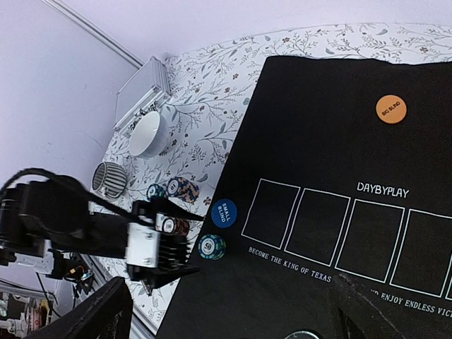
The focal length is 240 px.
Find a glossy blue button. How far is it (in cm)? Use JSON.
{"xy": [224, 208], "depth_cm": 39.5}
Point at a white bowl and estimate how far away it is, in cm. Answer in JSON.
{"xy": [150, 138], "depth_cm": 52.7}
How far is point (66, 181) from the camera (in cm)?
19.4
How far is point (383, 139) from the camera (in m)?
0.288
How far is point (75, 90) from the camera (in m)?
0.730
